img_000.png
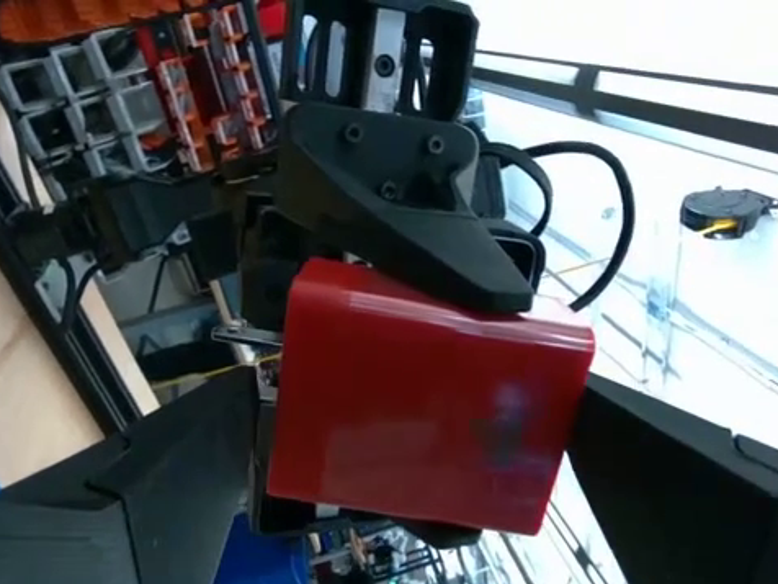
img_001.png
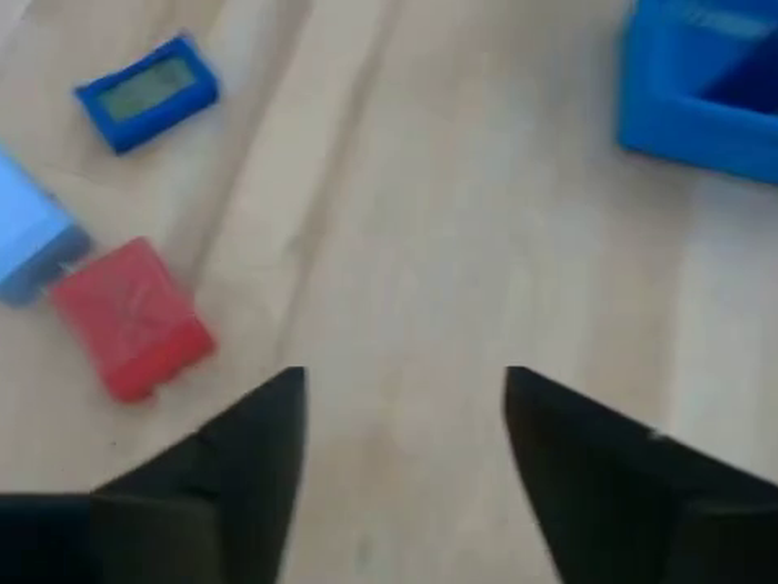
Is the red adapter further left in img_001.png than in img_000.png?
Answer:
yes
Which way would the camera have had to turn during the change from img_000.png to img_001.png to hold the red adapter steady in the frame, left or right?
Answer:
left
